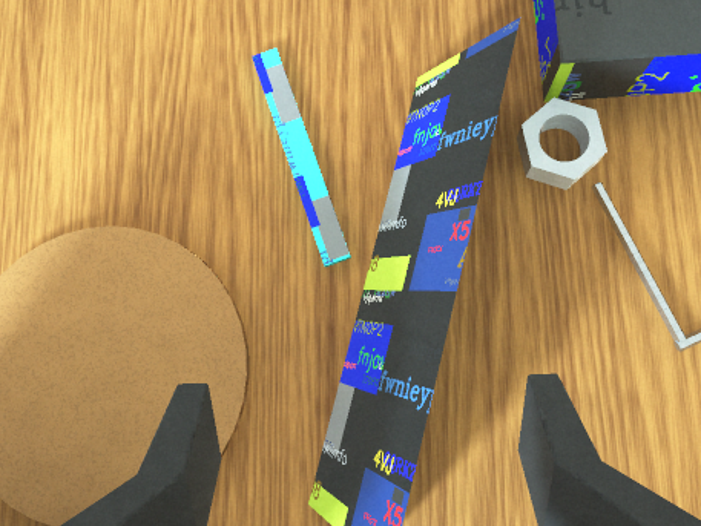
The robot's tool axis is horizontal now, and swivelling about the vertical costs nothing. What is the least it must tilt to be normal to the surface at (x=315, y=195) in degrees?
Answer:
90
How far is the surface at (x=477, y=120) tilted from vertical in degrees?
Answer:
28
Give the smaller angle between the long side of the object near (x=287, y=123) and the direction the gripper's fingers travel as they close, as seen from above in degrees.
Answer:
72
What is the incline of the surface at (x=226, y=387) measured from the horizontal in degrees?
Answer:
0
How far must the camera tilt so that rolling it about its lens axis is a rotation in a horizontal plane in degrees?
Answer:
11
